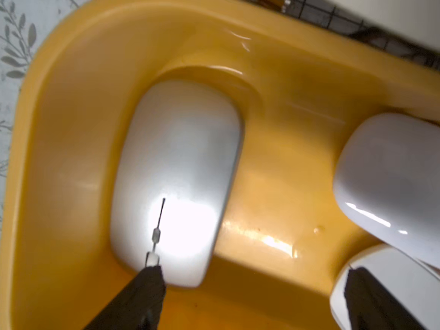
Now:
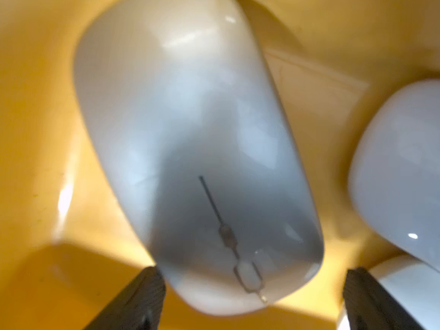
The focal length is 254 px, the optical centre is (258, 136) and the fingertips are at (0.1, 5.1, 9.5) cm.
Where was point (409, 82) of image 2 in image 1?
[374, 114]
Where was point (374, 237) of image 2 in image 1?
[358, 229]
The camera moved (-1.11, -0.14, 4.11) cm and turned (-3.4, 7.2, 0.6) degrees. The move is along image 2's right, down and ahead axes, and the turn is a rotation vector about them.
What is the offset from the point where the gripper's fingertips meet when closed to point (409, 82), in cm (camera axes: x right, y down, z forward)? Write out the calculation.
In image 1: (374, 114)
Lens distortion: small
Corrected for the turn = (374, 114) rotated by (3.4, -7.2, -0.6) degrees = (338, 99)
Disparity in x = 338 - 409 = -71 px
Pixels from centre = 338 - 258 = 80 px
Depth = (focal length * move right - pixels from centre * move ahead) / disparity = (254 * (-1.11) - 80 * 4.11) / (-71) = (-281.94 - 328.8) / (-71) = -610.74 / (-71) = 8.6 cm
Right of the camera = (x - centre x) * depth / focal length = (409 - 258) * 8.6 / 254 = 5.1 cm
Down from the camera = (y - centre y) * depth / focal length = (82 - 136) * 8.6 / 254 = -1.8 cm
From the fingertips = (right, down, depth) - fingertips = (5.1, -1.8, 8.6) - (0.1, 5.1, 9.5) = (5.0, -6.9, -0.9) cm
Would the fingertips close on that exact spot? no
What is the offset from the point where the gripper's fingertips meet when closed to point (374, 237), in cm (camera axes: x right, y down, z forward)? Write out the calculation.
In image 1: (358, 229)
Lens distortion: small
Corrected for the turn = (358, 229) rotated by (3.4, -7.2, -0.6) degrees = (322, 208)
Disparity in x = 322 - 374 = -52 px
Pixels from centre = 322 - 258 = 64 px
Depth = (focal length * move right - pixels from centre * move ahead) / disparity = (254 * (-1.11) - 64 * 4.11) / (-52) = (-281.94 - 263.04) / (-52) = -544.98 / (-52) = 10.5 cm
Right of the camera: about 4.8 cm
Down from the camera: about 3.9 cm
From the fingertips = (right, down, depth) - fingertips = (4.8, 3.9, 10.5) - (0.1, 5.1, 9.5) = (4.7, -1.2, 1.0) cm
Would the fingertips close on that exact spot? maybe
